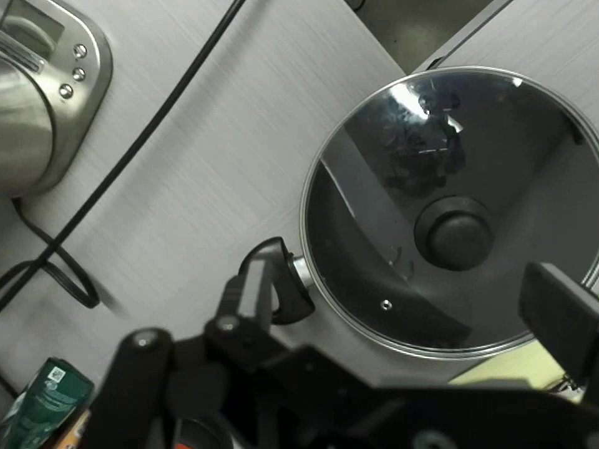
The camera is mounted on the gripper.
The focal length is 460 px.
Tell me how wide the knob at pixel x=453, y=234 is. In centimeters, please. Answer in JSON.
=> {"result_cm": 5.9}
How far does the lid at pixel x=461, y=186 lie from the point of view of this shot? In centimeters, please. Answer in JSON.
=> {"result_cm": 41.1}
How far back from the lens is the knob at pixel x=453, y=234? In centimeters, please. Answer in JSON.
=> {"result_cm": 34.5}
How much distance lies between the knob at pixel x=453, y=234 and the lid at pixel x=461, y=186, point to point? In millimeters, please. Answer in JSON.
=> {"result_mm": 84}
